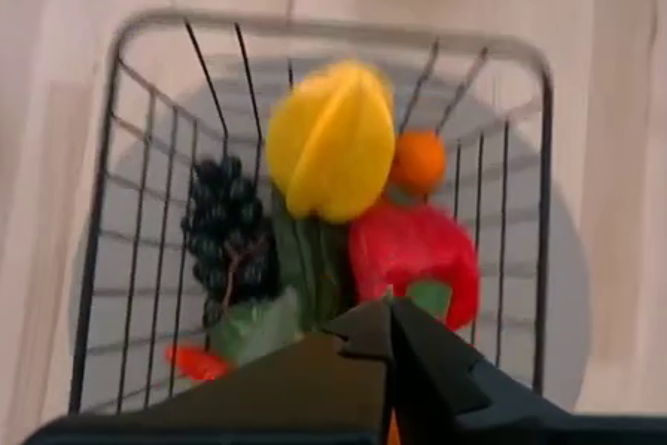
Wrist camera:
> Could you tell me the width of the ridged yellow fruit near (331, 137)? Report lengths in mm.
My estimate is 70 mm.
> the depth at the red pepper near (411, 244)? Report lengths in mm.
About 260 mm from the camera.
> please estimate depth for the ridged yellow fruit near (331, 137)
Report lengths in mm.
The ridged yellow fruit near (331, 137) sits about 236 mm away.
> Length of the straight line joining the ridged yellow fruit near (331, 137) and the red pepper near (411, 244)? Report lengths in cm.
7.3 cm or so.
